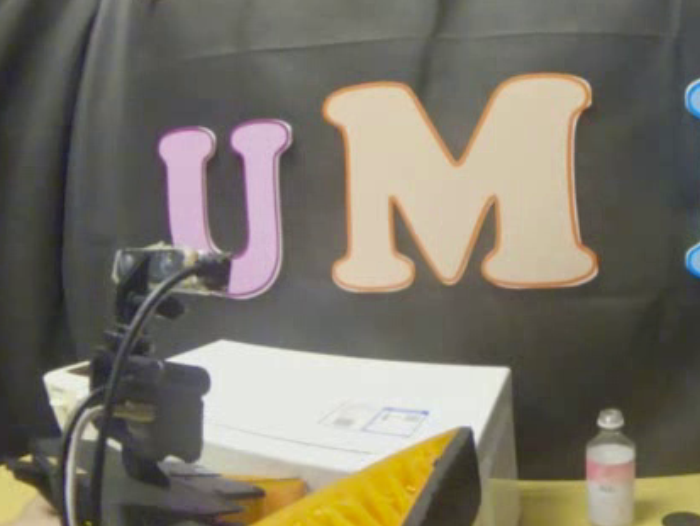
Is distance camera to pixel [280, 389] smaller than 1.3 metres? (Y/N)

Y.

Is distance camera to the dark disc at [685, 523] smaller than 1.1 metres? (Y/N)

Y.

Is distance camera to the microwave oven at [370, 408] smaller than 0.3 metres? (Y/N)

N.

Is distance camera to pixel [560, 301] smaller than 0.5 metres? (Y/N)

N.

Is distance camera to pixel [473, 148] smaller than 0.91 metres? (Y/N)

Y.

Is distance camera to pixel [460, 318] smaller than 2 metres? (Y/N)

Y.

